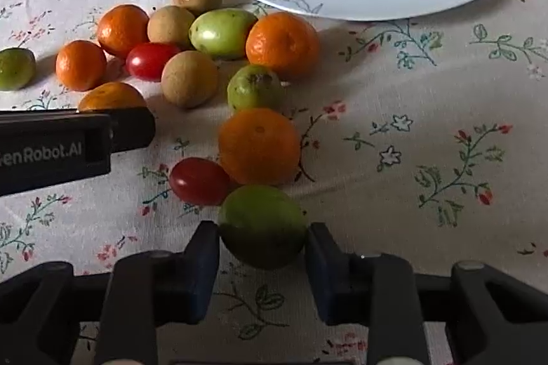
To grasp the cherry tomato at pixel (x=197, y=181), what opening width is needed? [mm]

approximately 26 millimeters

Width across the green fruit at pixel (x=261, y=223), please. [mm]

approximately 27 millimeters

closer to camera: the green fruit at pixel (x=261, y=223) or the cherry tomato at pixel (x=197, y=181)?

the green fruit

